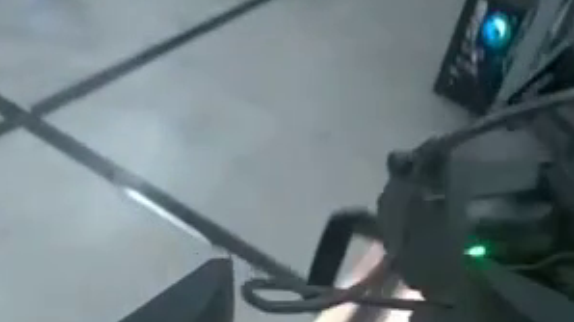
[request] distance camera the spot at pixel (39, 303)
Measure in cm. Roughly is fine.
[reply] Maybe 153 centimetres.
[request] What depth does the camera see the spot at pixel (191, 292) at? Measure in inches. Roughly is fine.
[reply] The spot at pixel (191, 292) sits about 4 inches away.
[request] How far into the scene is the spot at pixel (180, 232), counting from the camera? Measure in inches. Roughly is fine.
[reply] Its depth is about 71 inches.
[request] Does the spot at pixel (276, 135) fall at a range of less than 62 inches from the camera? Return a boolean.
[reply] False
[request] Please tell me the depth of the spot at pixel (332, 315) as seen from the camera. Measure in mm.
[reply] Around 568 millimetres.
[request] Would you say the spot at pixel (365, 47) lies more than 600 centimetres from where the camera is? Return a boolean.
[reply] False
